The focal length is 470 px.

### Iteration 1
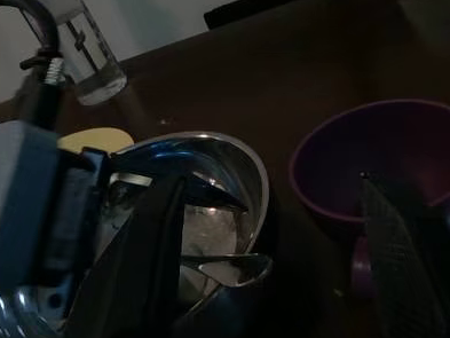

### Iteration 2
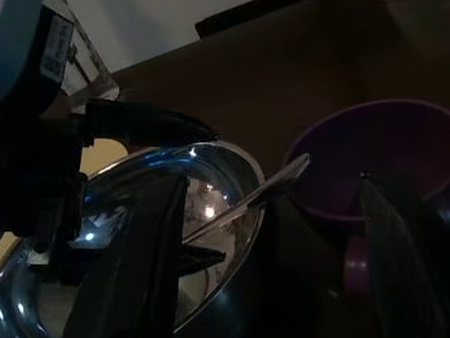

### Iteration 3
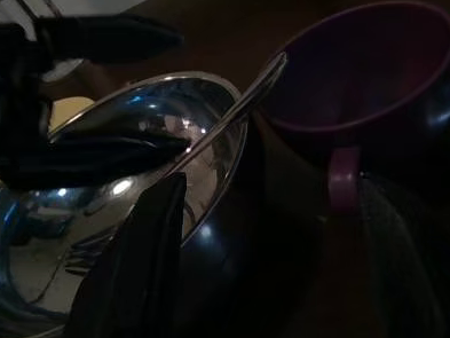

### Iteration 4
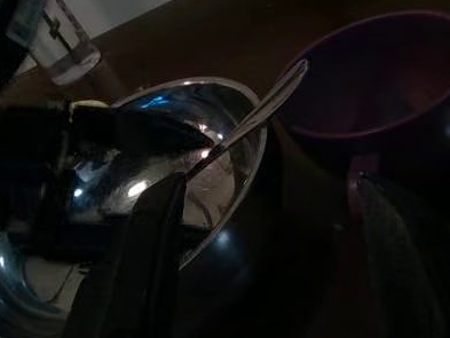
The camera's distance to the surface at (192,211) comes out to 233mm.
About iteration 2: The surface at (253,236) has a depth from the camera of 211mm.
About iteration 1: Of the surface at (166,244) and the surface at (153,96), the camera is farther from the surface at (153,96).
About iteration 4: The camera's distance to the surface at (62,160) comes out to 236mm.
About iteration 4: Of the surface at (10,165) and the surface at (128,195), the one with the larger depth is the surface at (128,195).
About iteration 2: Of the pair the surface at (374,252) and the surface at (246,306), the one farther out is the surface at (246,306).
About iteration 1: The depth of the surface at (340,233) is 219mm.
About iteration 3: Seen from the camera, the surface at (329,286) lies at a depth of 195mm.
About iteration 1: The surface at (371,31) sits 480mm from the camera.
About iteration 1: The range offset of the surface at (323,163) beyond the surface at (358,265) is 63mm.
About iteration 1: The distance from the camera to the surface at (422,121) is 245mm.
